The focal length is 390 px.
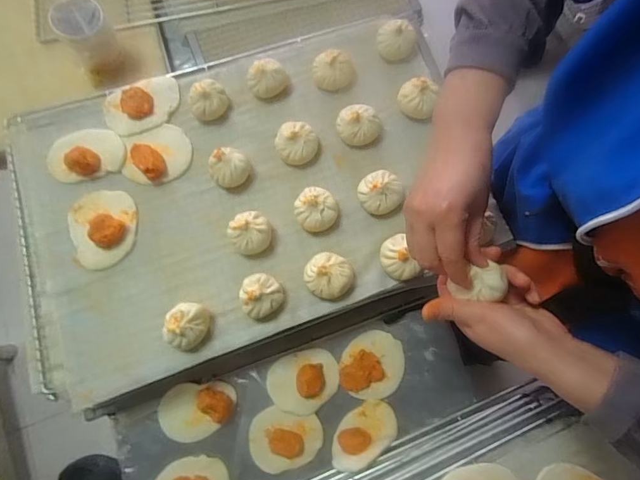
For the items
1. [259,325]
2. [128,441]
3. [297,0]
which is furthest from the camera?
[297,0]

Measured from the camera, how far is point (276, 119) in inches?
23.11

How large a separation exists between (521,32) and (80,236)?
56.3 centimetres

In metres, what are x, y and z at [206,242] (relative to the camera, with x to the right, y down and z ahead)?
(-0.152, 0.003, 0.545)

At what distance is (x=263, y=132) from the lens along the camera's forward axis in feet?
1.916

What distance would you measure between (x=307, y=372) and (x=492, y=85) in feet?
1.422

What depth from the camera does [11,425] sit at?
1307mm

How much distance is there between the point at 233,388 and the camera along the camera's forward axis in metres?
0.591

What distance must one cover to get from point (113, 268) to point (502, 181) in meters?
0.536

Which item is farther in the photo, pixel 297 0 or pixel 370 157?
pixel 297 0

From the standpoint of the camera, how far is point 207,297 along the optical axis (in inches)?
20.66

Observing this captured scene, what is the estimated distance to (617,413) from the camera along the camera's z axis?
0.288m

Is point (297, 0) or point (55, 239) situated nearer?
point (55, 239)

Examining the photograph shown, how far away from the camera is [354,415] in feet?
1.867

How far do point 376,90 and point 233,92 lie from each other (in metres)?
0.215

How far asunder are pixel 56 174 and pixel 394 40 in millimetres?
510

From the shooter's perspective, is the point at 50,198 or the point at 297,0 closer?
the point at 50,198

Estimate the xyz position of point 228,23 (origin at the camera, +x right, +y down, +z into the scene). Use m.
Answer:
(-0.157, -0.378, 0.688)

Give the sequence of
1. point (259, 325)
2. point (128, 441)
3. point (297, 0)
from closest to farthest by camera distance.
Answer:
point (259, 325), point (128, 441), point (297, 0)

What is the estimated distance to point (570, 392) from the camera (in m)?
0.312

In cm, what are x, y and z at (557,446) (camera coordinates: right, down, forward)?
(28.8, 24.8, 45.8)

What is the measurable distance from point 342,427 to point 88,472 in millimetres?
1090

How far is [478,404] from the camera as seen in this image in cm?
54.0
